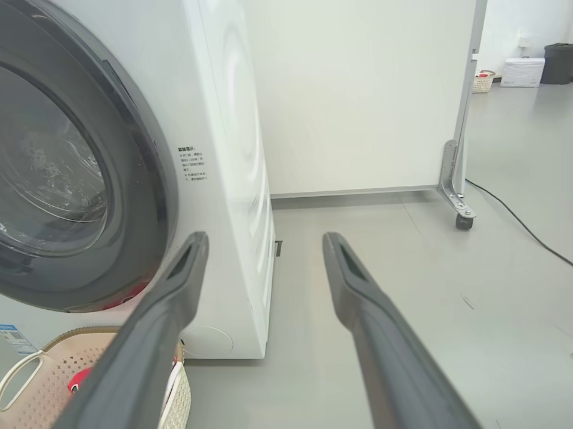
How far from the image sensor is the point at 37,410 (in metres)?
0.412

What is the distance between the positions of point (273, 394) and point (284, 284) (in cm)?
29.6

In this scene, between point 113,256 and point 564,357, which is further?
point 564,357

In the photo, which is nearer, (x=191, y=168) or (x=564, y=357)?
(x=191, y=168)

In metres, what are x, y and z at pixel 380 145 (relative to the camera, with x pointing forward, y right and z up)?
(0.966, 0.289, 0.213)

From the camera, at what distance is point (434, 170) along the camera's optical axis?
99.8cm

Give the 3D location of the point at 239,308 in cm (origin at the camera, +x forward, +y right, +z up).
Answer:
(47.2, -7.9, -15.7)

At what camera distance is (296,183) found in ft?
3.401

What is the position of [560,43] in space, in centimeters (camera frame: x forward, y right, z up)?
(268.2, 231.3, 144.7)

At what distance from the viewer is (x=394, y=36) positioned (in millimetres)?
833

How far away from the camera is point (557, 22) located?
2798 millimetres

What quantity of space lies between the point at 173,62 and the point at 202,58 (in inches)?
1.17

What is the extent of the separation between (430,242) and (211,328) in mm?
679

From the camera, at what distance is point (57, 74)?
285 millimetres

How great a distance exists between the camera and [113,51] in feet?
0.987

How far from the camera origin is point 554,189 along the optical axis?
1.082 meters

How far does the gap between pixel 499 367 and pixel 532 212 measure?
0.643m

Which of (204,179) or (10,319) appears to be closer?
(204,179)

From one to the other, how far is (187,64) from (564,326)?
0.813m

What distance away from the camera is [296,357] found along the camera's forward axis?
0.577m

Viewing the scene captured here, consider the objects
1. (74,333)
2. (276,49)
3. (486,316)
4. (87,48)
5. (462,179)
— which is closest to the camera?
(87,48)

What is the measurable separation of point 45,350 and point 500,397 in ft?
2.582

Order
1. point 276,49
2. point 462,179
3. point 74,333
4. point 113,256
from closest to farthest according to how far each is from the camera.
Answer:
point 113,256 < point 74,333 < point 276,49 < point 462,179
